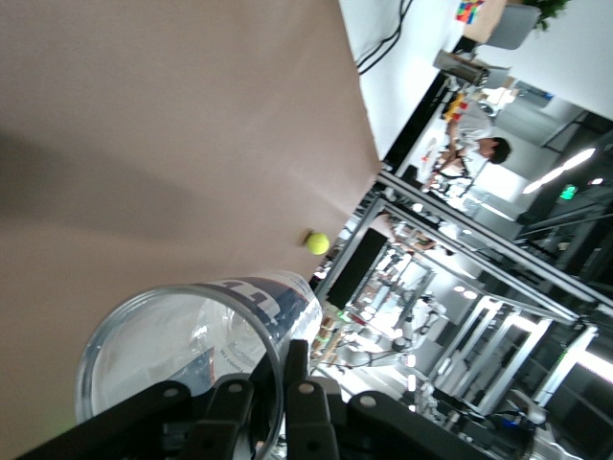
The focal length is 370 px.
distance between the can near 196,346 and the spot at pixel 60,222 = 23.8 cm.
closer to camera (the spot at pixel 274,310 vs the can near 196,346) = The spot at pixel 274,310.
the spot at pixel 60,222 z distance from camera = 35.1 cm.
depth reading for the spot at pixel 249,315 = 13.9 cm.
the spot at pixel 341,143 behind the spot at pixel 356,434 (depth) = 81.1 cm.
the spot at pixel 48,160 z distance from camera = 30.8 cm.
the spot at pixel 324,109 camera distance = 72.5 cm.
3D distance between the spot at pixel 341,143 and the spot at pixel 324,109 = 20.1 cm.
